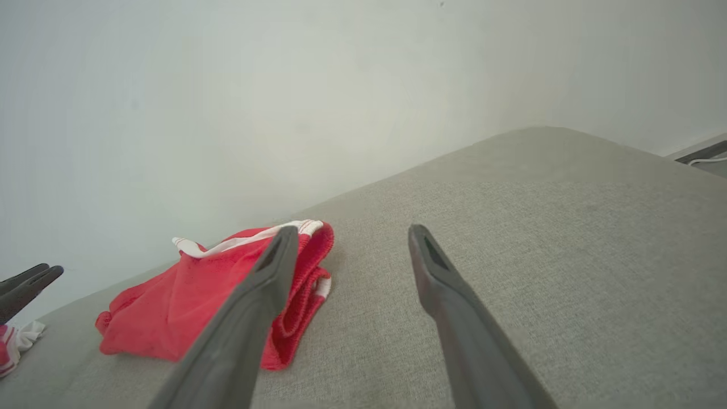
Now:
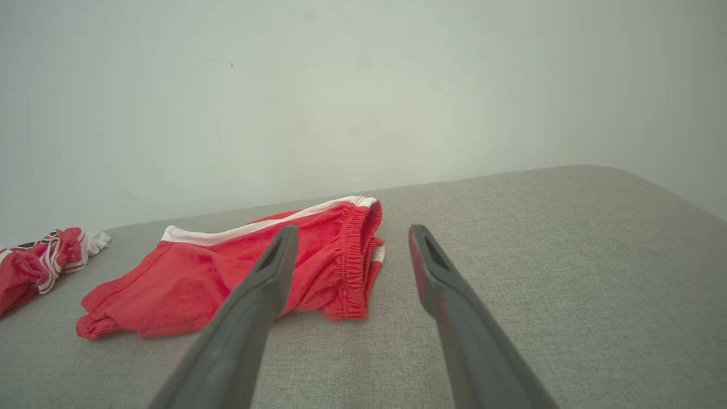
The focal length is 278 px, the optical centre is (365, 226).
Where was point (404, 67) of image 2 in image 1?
[317, 71]
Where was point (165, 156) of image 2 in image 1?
[92, 219]
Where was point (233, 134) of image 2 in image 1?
[158, 179]
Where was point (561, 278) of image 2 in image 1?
[503, 260]
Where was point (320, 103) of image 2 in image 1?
[240, 126]
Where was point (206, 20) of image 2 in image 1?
[95, 68]
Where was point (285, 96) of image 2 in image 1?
[202, 127]
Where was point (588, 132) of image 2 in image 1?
[515, 96]
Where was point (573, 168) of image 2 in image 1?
[505, 136]
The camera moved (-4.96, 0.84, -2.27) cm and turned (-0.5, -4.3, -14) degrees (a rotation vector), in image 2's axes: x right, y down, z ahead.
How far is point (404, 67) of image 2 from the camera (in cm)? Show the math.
In image 1: (317, 71)
Lens distortion: small
Without the rotation = (317, 71) rotated by (0.5, 4.3, 14) degrees = (377, 64)
Parallax in x = 377 - 404 = -27 px
Pixels from centre = 377 - 365 = 12 px
Depth = (focal length · move right - pixels from centre · move ahead) / parallax = (278 · (-4.96) - 12 · (-2.27)) / (-27) = (-1378.88 - (-27.24)) / (-27) = -1351.64 / (-27) = 50.1 cm
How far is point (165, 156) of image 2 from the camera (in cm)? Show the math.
In image 1: (92, 219)
Lens distortion: too large to triangulate
Estimated depth ≈ 61.8 cm
